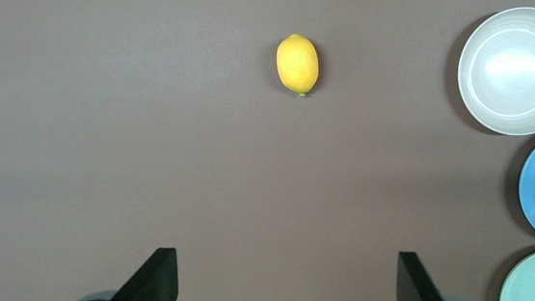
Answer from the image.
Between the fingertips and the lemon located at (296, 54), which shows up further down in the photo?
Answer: In the photo, the fingertips appear further down.
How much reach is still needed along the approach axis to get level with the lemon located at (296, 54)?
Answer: 15.2 inches or so.
